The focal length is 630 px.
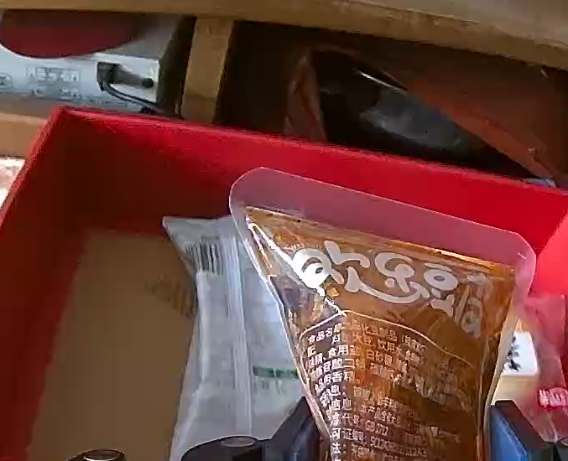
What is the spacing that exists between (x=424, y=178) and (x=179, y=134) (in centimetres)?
12.4

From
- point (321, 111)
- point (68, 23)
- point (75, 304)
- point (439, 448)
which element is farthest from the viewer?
point (321, 111)

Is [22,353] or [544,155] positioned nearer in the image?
[22,353]

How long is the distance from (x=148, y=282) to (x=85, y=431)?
0.087m

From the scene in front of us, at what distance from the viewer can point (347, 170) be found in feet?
1.015

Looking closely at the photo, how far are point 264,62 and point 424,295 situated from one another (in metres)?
0.292

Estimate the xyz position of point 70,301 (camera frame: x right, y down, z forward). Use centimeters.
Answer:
(-10.5, 3.3, 29.3)

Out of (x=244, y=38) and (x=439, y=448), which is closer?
(x=439, y=448)

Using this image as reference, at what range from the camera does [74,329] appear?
0.926 feet

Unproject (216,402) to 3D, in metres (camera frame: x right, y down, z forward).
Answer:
(-0.028, 0.068, 0.245)

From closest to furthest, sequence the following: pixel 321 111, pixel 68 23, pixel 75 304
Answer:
pixel 75 304 < pixel 68 23 < pixel 321 111

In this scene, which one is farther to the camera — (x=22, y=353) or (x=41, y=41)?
(x=41, y=41)

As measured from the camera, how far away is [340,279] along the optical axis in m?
0.132

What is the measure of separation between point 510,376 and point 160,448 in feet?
0.502

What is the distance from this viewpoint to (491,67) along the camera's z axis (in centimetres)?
44.0

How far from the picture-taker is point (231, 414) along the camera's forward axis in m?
0.244

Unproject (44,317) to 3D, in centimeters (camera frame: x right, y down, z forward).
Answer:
(-11.2, 3.8, 27.4)

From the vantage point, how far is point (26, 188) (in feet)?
0.828

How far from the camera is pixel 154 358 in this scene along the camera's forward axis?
27.9cm

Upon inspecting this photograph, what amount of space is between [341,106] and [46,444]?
11.44 inches

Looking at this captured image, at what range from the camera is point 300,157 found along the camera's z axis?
1.001ft

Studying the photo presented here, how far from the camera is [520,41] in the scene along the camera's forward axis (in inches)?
12.37

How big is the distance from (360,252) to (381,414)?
0.036 metres
